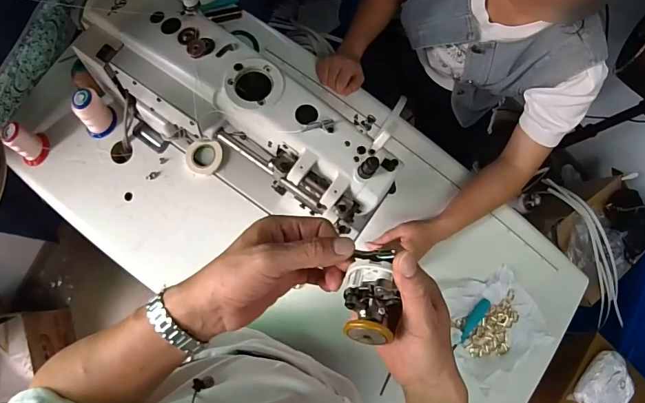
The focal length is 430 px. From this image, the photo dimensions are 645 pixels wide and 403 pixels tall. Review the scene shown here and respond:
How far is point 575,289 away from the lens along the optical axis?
0.78 meters

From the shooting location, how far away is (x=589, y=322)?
1198 mm

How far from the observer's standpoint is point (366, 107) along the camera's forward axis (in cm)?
78.7

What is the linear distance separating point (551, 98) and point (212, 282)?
63.4 cm

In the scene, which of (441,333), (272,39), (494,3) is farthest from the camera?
(272,39)

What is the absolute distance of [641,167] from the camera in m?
1.29

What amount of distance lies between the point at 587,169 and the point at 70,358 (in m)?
1.84

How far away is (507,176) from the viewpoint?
2.467 ft

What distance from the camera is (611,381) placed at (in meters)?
0.87

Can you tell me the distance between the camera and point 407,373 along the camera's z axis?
34.9 cm

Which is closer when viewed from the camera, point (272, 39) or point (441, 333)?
point (441, 333)

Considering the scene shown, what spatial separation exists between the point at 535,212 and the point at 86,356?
4.552ft

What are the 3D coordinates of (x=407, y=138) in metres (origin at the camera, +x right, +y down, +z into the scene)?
(0.161, -0.124, 0.803)

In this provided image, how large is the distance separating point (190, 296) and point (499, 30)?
0.64 metres

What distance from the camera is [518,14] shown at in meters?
0.61

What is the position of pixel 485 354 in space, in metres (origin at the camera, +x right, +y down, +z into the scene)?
(0.311, 0.288, 0.731)

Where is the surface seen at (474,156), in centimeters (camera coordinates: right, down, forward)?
(37.1, -11.8, 99.9)

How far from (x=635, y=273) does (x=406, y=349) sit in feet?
4.83

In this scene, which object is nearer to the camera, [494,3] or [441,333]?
[441,333]

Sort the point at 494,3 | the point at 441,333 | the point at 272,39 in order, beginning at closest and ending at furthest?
the point at 441,333 < the point at 494,3 < the point at 272,39

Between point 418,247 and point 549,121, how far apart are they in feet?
1.09

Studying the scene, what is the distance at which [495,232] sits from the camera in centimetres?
79.5
